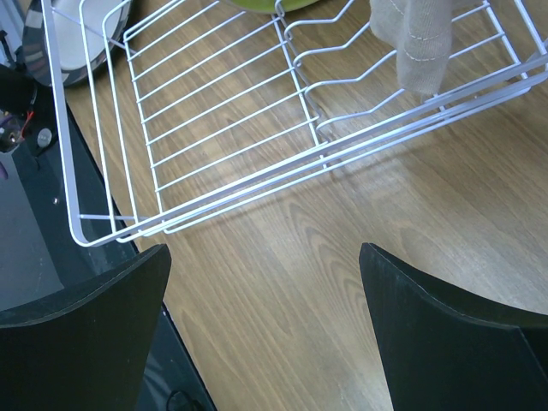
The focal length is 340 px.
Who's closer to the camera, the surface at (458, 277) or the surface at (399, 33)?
The surface at (399, 33)
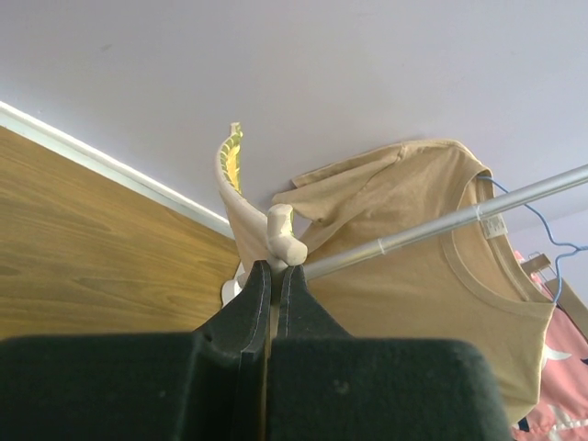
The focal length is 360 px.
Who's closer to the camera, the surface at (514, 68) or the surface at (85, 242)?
The surface at (85, 242)
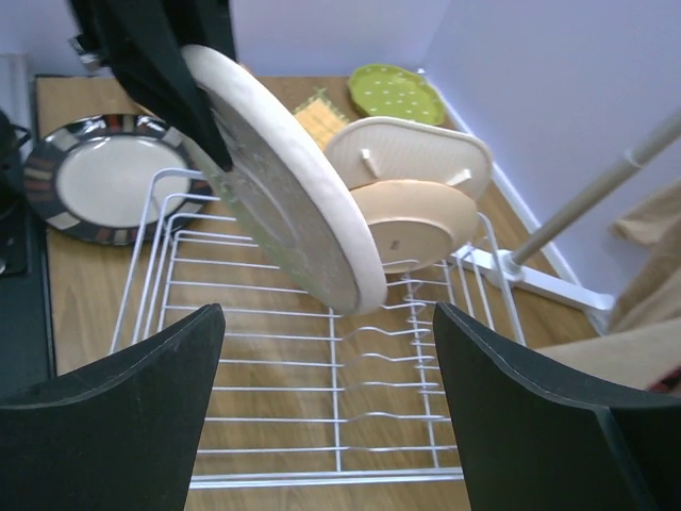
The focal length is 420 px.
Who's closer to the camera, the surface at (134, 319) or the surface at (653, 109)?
The surface at (134, 319)
